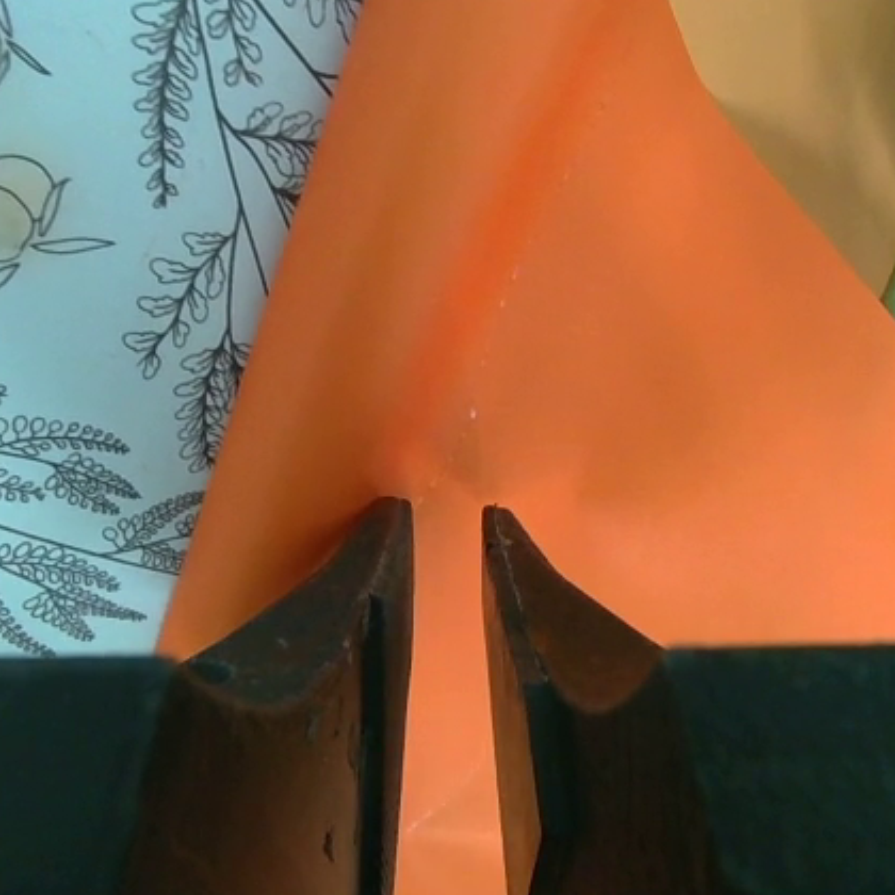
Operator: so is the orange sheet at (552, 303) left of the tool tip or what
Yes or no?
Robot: No
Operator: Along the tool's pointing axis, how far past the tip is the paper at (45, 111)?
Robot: 0.008 meters.
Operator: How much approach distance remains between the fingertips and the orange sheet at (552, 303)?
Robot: That'd be 0.029 meters.
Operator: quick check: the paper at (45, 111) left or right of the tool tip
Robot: I'm going with left.
